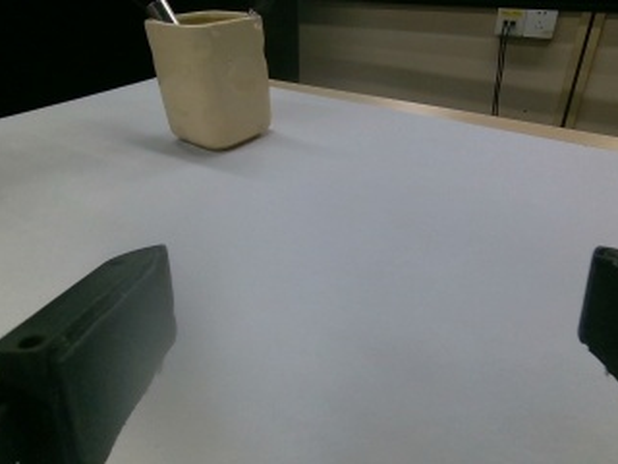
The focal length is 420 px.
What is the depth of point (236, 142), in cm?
39.5
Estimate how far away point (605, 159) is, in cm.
35.7
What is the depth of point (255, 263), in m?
0.249
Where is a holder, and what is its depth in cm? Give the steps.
Location: (211, 76)
Edge pixels: (160, 85), (268, 74)
Size in the image = √((268 - 160)² + (85 - 74)²) = 109 px
Real size ≈ 9.7 cm
Depth = focal length × real size / size in the image = 420 × 9.7 / 109 = 37.4 cm
